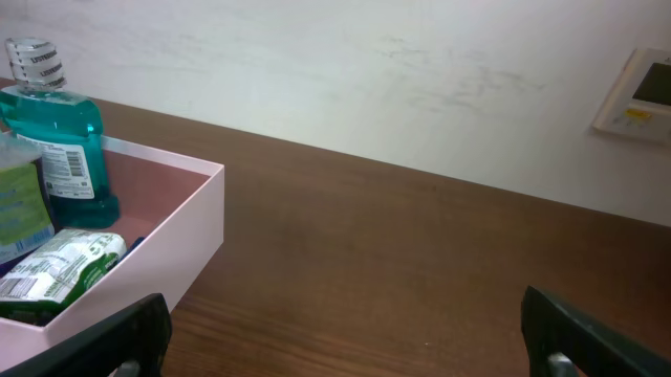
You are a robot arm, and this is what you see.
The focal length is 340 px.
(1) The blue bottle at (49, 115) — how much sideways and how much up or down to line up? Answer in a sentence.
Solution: Translate 23.6 cm to the left and 0.9 cm up.
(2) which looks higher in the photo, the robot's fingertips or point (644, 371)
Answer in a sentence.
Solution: The robot's fingertips are higher in the photo.
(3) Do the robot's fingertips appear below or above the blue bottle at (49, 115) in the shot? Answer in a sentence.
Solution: The robot's fingertips appear below the blue bottle at (49, 115) in the shot.
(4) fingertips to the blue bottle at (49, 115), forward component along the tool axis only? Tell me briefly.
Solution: Around 20.5 cm forward.
